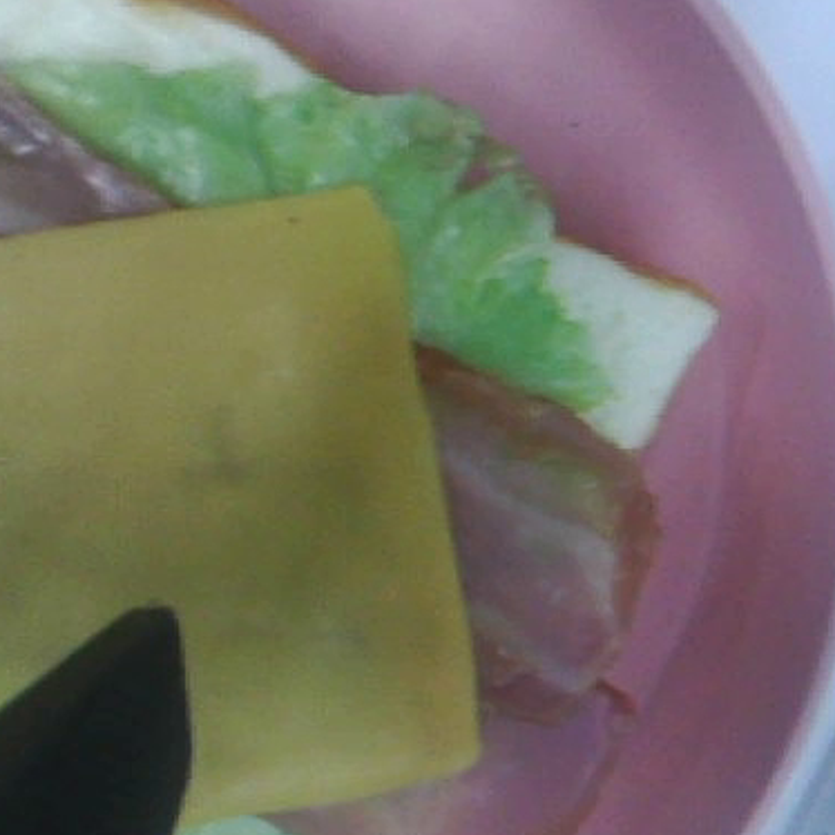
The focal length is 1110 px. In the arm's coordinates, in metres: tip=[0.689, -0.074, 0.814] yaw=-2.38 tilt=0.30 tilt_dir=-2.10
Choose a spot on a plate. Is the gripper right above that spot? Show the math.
Plate: at (530, 3)
Going straight down, the gripper lands at: (436, 553)
Offset right in the picture ≈ 0.024 m
Offset up in the picture ≈ 0.072 m
Picture right, in the arm's axes = (cos(yaw), sin(yaw)) = (cos(-2.38), sin(-2.38)) = (-0.724, -0.690)
Picture up, in the arm's axes = (-sin(yaw), cos(yaw)) = (0.690, -0.724)
Move = offset right * picture right + offset up * picture up = 0.024 * (-0.724, -0.690) + 0.072 * (0.690, -0.724) = (0.032, -0.069) m
Target = tip + move = (0.689, -0.074) + (0.032, -0.069) = (0.721, -0.143) m
Length of the move = sqrt(0.032^2 + (-0.069)^2) = 0.076 m
Lined up (within 0.02 m)? 0.076 >= 0.02, so no
